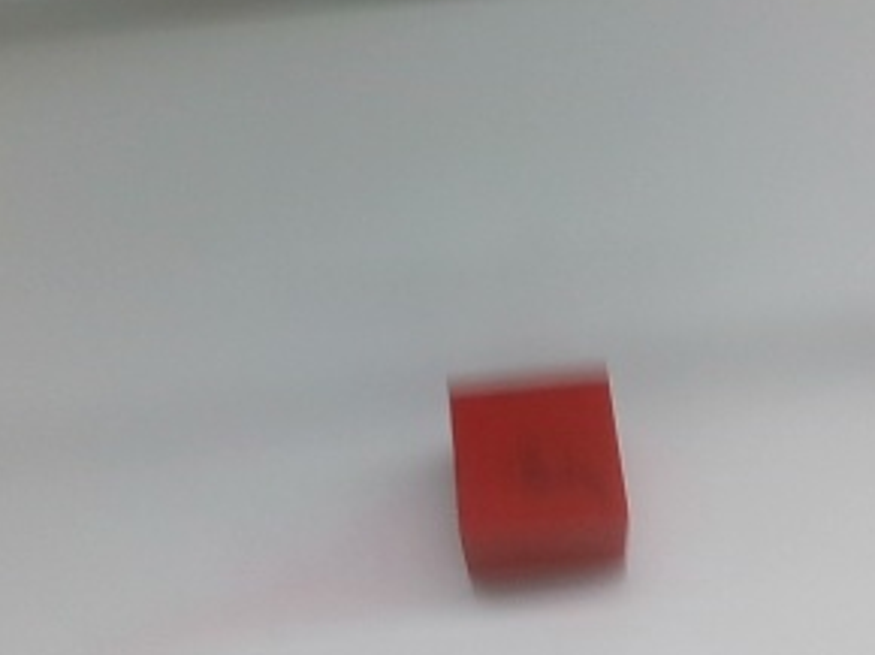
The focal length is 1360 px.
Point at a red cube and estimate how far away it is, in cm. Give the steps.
Pixel: (535, 442)
Endpoints: (455, 483), (621, 470)
Span in pixels = √((621 − 455)² + (483 − 470)²) = 167 px
Real span ≈ 4.9 cm
Depth = focal length × real span ÷ span in pixels = 1360 × 4.9 ÷ 167 = 39.9 cm
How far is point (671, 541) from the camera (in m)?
0.45
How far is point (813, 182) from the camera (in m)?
0.51
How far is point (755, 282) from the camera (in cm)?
49.2
